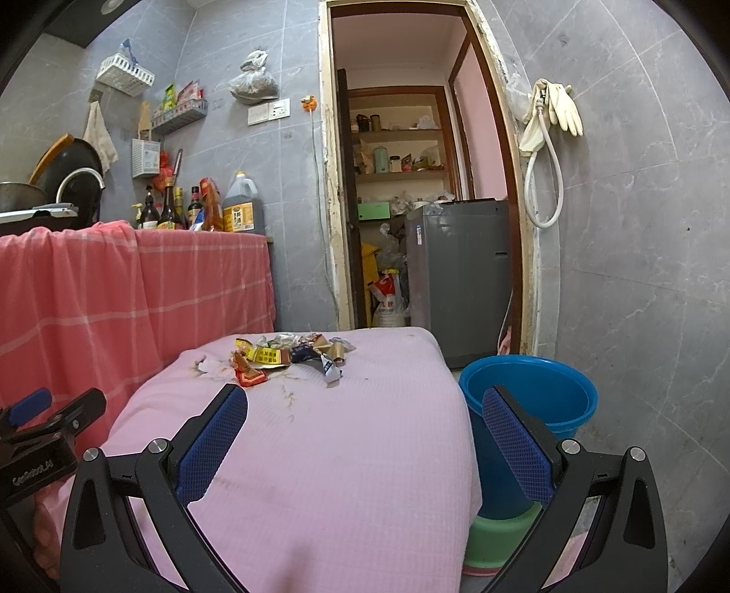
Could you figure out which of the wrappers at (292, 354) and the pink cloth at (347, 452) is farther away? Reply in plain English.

The wrappers lies farther out.

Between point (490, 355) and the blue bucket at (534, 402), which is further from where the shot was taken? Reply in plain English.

Point (490, 355) is the more distant one.

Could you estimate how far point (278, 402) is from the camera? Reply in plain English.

27.9 cm.

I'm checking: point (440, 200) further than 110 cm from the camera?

yep

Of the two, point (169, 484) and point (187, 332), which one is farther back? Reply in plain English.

Looks like point (187, 332).

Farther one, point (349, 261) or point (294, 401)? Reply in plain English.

Point (349, 261) sits farther back.

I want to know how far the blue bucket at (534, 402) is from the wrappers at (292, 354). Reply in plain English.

Estimated: 51.3 cm.

